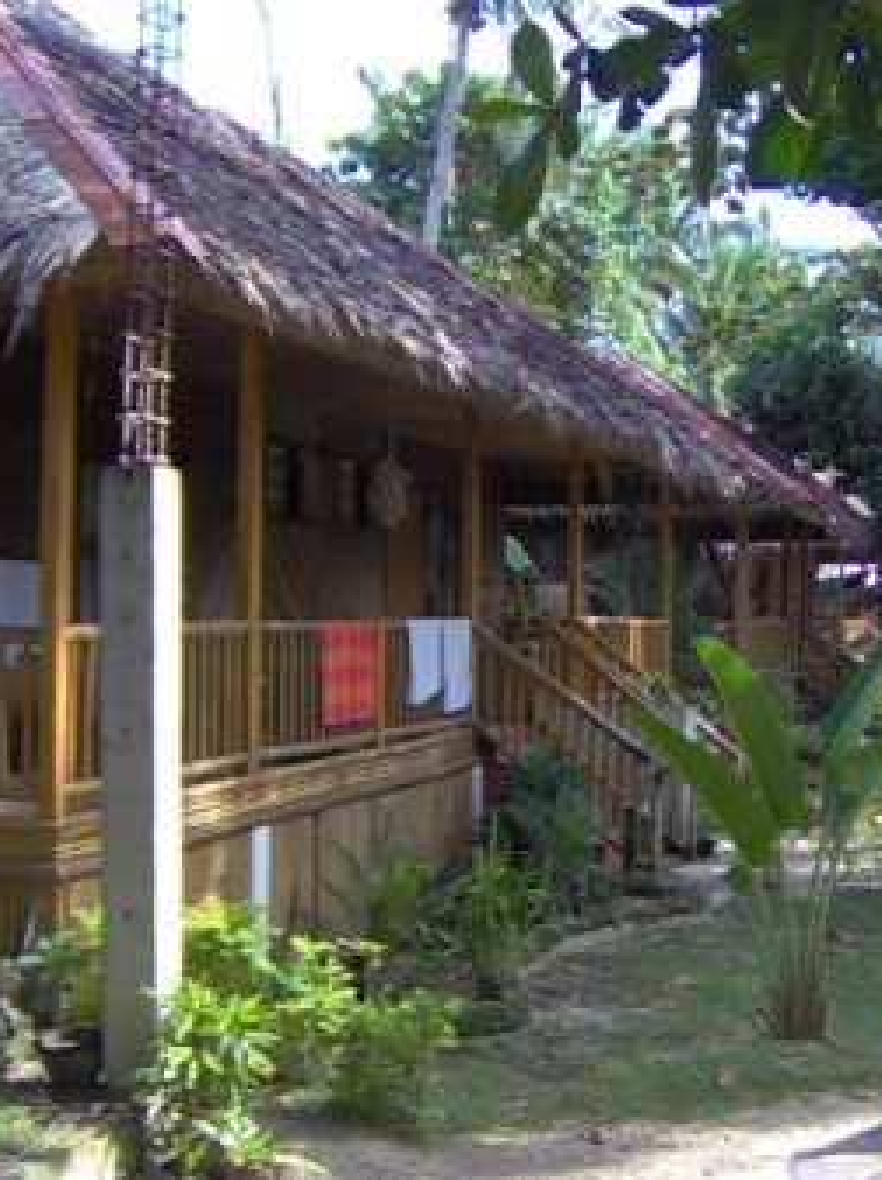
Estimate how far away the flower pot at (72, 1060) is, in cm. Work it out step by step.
Opposite edges: (35, 1048), (101, 1048)
Real size: about 22.7 cm
Apparent size = 101 - 35 = 66 px
Focal length: about 1500 px
Distance = focal length * real size / apparent size = 1500 * 22.7 / 66 = 515.9 cm
